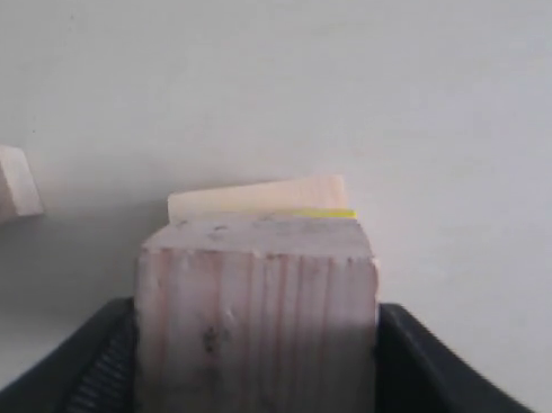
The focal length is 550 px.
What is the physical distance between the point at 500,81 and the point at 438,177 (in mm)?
68

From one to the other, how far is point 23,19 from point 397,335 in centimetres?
28.7

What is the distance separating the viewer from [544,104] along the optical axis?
0.336m

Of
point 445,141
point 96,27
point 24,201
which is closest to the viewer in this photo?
point 24,201

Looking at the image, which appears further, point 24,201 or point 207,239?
point 24,201

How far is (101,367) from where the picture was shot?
0.089 metres

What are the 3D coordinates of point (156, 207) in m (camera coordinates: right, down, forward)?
(-0.068, 0.001, 0.311)

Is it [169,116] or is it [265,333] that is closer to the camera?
[265,333]

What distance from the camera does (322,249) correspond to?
111 millimetres

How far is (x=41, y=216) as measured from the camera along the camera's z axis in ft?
0.997

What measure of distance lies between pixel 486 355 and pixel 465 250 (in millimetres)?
62

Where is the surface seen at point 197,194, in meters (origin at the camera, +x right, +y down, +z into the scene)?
(-0.034, -0.005, 0.237)

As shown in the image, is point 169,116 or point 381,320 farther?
point 169,116

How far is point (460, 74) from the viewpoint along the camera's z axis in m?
0.330

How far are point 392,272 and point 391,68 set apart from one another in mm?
120

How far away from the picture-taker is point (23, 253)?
0.994 ft

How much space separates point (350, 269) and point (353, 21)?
9.93 inches

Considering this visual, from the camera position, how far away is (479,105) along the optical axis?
332 millimetres

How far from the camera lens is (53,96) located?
304 millimetres

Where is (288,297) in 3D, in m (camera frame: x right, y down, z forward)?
(0.002, 0.017, 0.103)

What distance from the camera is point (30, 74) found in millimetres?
303

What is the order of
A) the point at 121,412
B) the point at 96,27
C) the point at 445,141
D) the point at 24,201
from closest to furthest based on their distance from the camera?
the point at 121,412 → the point at 24,201 → the point at 96,27 → the point at 445,141

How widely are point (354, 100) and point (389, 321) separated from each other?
23.3 cm
